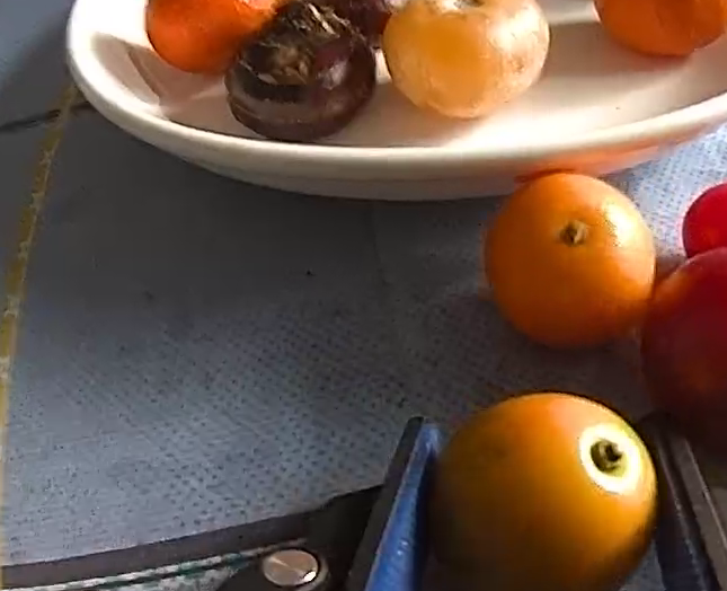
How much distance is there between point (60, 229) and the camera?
0.195m

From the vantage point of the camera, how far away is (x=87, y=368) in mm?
163

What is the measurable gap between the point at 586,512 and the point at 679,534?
0.013m

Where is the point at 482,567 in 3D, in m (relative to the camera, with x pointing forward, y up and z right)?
(0.096, -0.040, 0.016)

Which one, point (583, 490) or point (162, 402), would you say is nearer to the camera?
point (583, 490)

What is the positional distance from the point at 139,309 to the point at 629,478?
12.6 centimetres

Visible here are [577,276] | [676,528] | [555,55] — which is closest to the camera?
[676,528]

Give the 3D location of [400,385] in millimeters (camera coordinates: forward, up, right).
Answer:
(147, -19, 8)

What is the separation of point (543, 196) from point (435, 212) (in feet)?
0.153

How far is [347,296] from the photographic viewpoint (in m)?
0.164

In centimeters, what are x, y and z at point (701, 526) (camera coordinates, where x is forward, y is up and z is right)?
(8.1, -3.2, 4.3)

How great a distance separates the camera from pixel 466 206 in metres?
0.176

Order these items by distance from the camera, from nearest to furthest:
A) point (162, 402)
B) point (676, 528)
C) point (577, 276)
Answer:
point (676, 528) → point (577, 276) → point (162, 402)

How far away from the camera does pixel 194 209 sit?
191mm

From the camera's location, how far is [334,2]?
7.74 inches

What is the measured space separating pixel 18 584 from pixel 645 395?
0.472 ft

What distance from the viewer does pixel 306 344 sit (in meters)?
0.158

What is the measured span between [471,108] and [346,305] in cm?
5.8

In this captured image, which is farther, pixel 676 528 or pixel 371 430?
pixel 371 430

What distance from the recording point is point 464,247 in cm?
16.9

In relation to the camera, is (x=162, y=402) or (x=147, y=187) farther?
(x=147, y=187)

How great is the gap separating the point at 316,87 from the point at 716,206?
0.101m

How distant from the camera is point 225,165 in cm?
14.8
